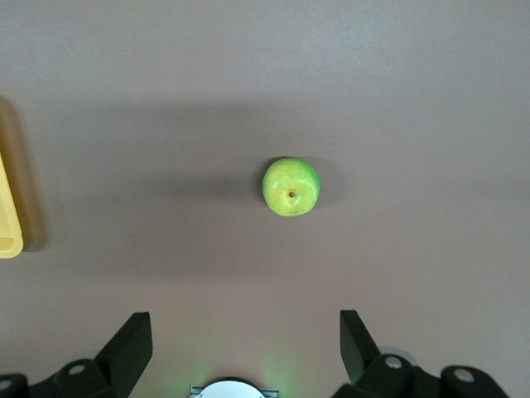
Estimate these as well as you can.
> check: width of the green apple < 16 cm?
yes
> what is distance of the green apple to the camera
43.3 cm
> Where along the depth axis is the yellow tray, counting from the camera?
50.0 cm
